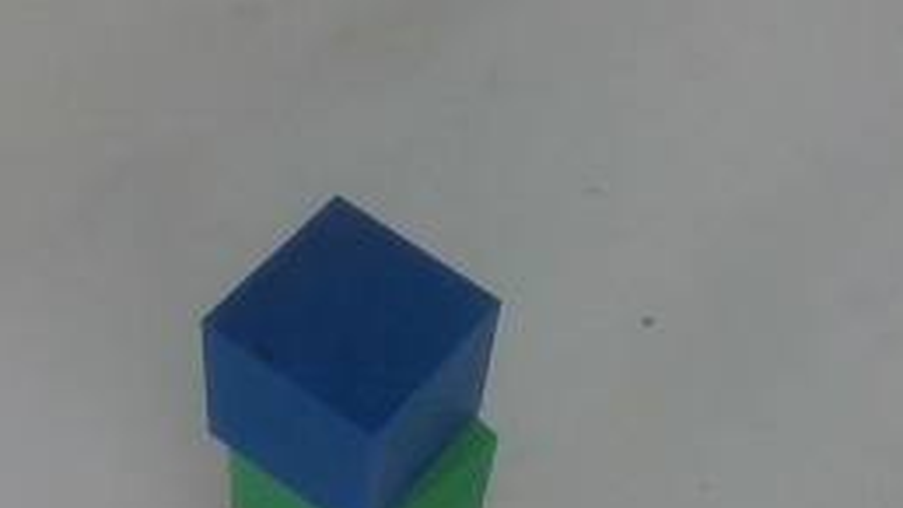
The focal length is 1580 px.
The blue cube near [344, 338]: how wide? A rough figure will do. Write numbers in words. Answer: six centimetres
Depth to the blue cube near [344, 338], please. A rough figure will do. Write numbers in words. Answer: thirty-six centimetres
